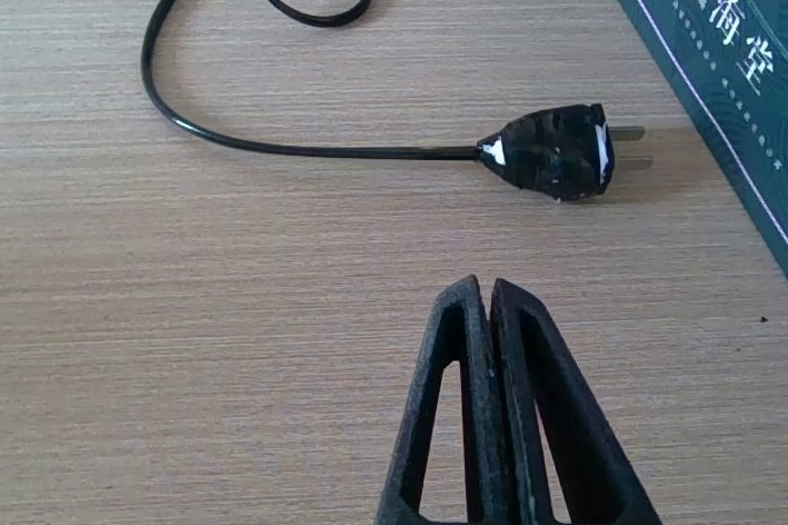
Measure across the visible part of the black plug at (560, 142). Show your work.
Physical size ≈ 3.3 cm
Edges: (554, 108), (571, 199)
Size in the image = √((571 - 554)² + (199 - 108)²) = 93 px
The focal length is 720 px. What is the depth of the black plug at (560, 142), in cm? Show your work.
Depth = focal length × physical size / size in the image = 720 × 3.3 / 93 = 25.5 cm
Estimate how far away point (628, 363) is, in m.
0.25
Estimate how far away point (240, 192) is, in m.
0.26
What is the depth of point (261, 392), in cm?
23.3
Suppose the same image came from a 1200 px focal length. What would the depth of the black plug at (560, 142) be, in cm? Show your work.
Depth = focal length × physical size / size in the image = 1200 × 3.3 / 93 = 42.6 cm
